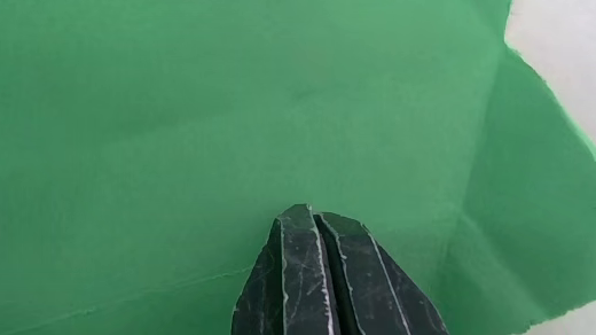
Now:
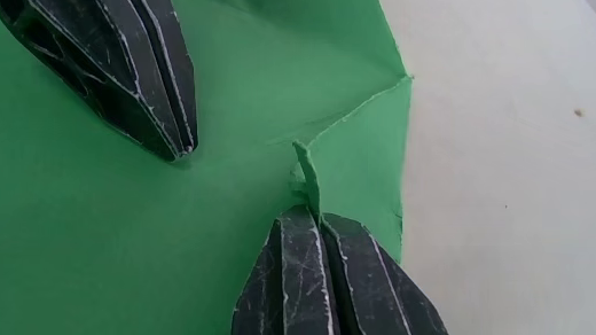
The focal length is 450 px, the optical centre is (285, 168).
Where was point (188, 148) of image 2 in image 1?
moved
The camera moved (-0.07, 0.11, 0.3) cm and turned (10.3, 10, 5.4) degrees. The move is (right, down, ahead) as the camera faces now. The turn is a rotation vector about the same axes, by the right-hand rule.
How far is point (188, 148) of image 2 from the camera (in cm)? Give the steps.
Match in image 1: it moved, so can't triangulate
Estimated depth ≈ 9.9 cm
